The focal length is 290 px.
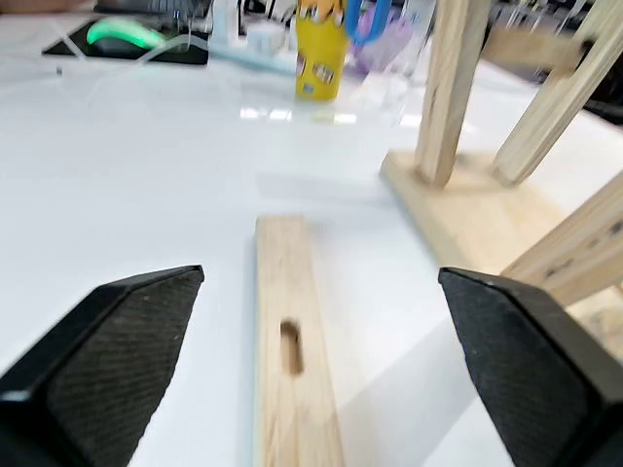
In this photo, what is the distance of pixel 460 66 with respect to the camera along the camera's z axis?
0.19 meters

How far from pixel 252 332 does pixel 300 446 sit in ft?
0.20

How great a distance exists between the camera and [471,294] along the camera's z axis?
0.08 m

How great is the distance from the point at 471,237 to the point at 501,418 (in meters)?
0.17

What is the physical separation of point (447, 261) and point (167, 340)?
187mm

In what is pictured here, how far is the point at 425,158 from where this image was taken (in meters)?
0.25

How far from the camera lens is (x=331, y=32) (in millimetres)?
354

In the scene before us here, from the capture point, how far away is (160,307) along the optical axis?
2.96 inches

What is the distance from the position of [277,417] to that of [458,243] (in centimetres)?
16.1

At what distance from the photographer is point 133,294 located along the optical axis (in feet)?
0.22

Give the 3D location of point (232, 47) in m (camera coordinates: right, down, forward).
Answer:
(-0.136, -0.330, 0.471)

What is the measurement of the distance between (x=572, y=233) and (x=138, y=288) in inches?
6.72

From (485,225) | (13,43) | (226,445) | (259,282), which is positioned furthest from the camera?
(13,43)

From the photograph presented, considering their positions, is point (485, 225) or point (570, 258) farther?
point (485, 225)

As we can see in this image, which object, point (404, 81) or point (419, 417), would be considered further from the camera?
point (404, 81)

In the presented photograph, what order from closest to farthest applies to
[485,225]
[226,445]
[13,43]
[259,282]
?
[226,445] → [259,282] → [485,225] → [13,43]

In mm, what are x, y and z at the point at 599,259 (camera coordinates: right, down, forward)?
(121, 2, 126)

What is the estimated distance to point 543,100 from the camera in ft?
0.80

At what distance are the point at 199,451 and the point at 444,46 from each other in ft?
0.86

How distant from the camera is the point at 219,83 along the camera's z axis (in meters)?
0.37

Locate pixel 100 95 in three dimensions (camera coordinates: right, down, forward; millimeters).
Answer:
(-221, -162, 300)

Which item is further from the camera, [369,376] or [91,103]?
[91,103]

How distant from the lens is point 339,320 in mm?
166
